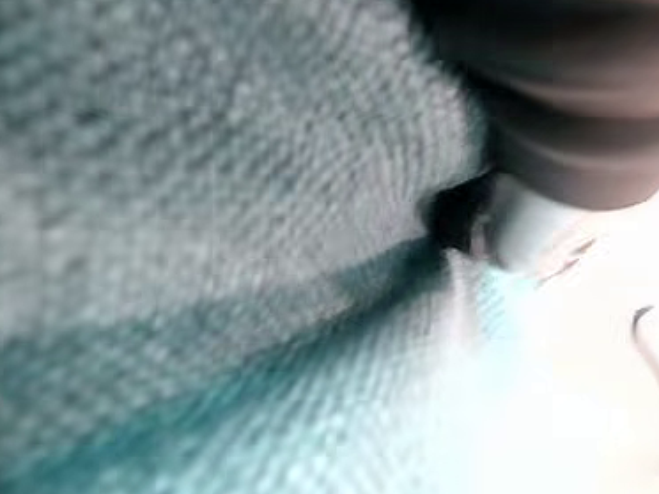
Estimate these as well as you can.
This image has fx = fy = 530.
how far away is point (298,183) from the camera in this shot
Report lengths in centimeters. Leave out the unit.
6.9
I'd like the distance from the camera to point (656,154). Report lengths in centimeters. Leave out the unit.
7.2
distance point (112,454) and point (220,231)
Report lengths in centimeters. Leave out the unit.
2.8
Is point (112,454) less than 10cm out from the lens? Answer yes or no.
Yes.
Quick check: how far is point (656,154) from point (298,183), in centimeters? Leave out the unit.
4.9
What distance is point (220,231) from the camera at, in centimeters? Leave out the unit.
6.6
What distance is point (172,406) from the camera at, in centimeters? Leave out the unit.
6.7
Estimate depth: point (594,135). Report lengths in centimeters. Leave out the unit.
7.1
